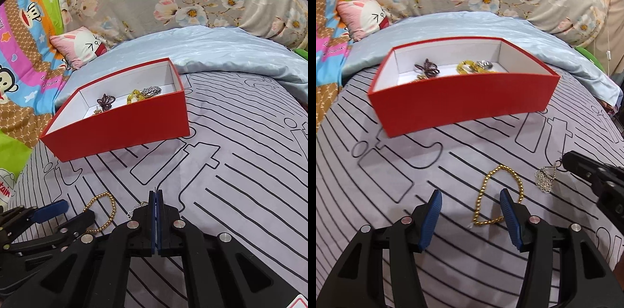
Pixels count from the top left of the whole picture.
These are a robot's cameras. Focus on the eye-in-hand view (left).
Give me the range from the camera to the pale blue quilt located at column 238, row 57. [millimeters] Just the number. 289
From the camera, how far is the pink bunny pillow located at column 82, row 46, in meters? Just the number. 0.674
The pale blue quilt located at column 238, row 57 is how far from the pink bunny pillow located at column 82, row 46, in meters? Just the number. 0.902
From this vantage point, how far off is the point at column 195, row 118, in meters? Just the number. 0.207
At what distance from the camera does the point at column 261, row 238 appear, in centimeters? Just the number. 8.9
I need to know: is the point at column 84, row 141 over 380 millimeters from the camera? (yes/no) no
